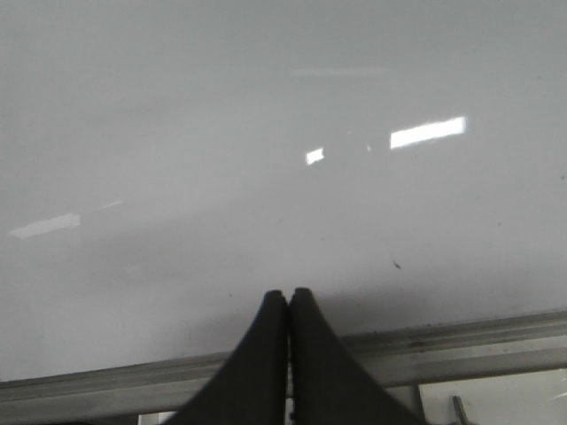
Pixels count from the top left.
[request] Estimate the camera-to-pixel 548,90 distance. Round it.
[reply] 13 cm
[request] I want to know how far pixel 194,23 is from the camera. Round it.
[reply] 15 cm
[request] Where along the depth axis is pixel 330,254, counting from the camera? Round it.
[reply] 16 cm
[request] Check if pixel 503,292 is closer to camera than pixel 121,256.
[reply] Yes
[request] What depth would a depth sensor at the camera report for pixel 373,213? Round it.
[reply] 15 cm
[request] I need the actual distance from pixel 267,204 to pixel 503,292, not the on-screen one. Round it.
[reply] 9 cm
